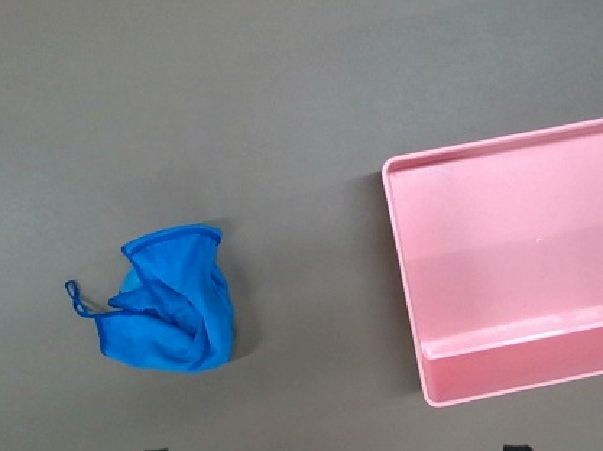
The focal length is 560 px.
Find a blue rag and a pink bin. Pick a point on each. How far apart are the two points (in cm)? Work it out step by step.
Blue rag: at (171, 320), depth ≈ 60.7 cm
Pink bin: at (569, 252), depth ≈ 61.7 cm
Gap across the image ≈ 44.1 cm
Depth gap = 61.7 - 60.7 = 1.0 cm
Total distance = √(gap across the image² + depth gap²) = √(44.1² + 1.0²) = 44.1 cm
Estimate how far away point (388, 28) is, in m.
0.579
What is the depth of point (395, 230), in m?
0.545
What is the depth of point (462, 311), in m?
0.626
